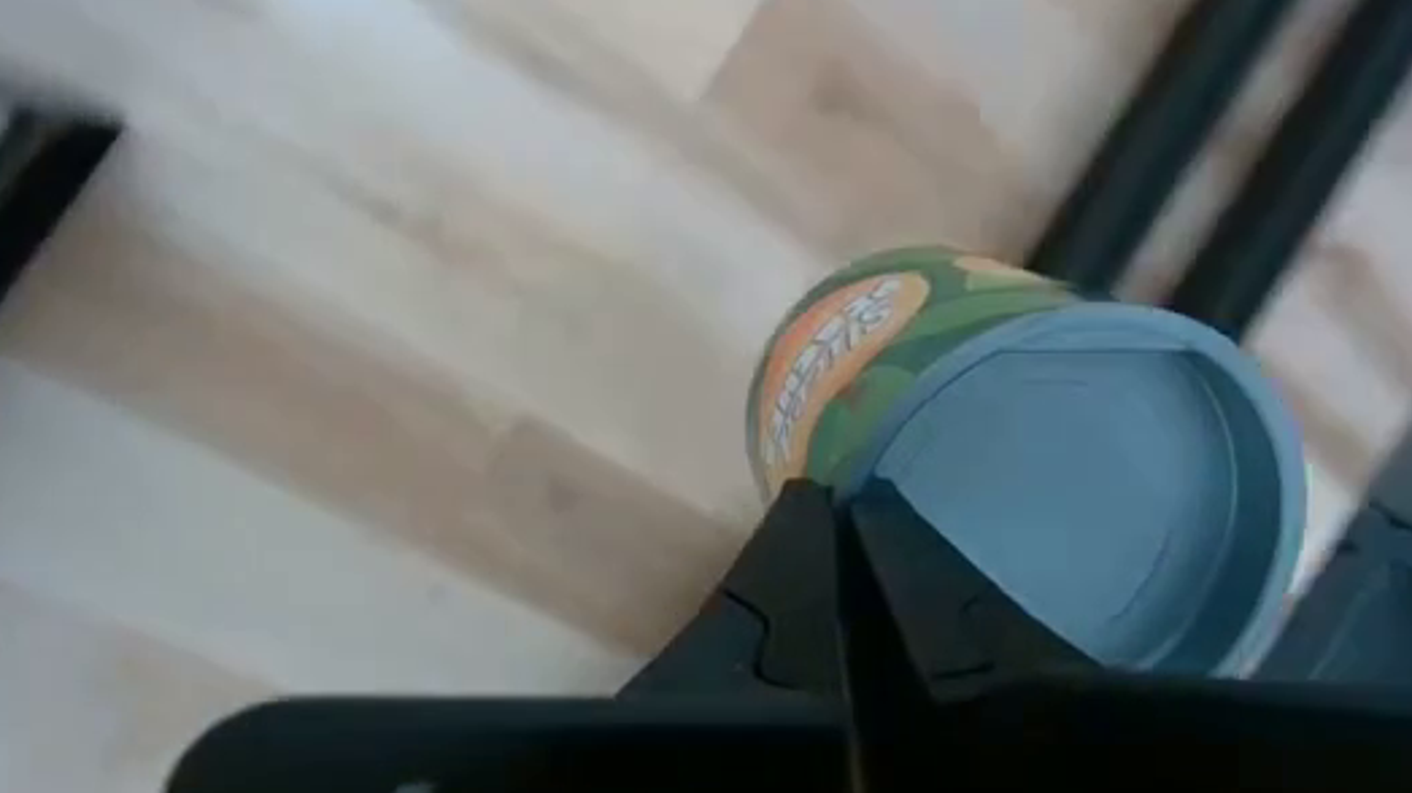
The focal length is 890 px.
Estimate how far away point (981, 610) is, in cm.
7.2
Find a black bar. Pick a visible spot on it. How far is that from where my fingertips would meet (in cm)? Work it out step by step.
Where the fingertips would meet: at (818, 525), depth ≈ 10.9 cm
Black bar: at (1127, 163), depth ≈ 26.5 cm
Ahead = object depth − fingertip depth = 26.5 − 10.9 = 15.6 cm
Right of the fingertips ≈ 10.8 cm
Down from the fingertips ≈ -8.2 cm
Distance = √(ahead² + right² + down²) = √(15.6² + 10.8² + (-8.2)²) = 20.7 cm
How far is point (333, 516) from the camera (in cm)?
20.4
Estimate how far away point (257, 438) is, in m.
0.20
